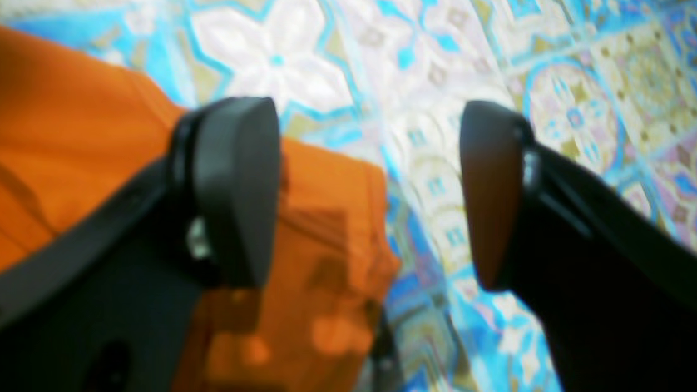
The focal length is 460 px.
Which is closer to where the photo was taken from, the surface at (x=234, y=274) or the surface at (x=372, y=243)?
The surface at (x=234, y=274).
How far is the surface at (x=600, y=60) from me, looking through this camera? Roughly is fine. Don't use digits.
Three hundred sixteen millimetres.
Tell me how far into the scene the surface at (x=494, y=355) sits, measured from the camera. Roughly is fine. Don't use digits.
Two hundred forty millimetres.
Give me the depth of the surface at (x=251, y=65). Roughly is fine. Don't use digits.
Two hundred twenty millimetres.
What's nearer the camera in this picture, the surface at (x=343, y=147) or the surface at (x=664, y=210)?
The surface at (x=343, y=147).
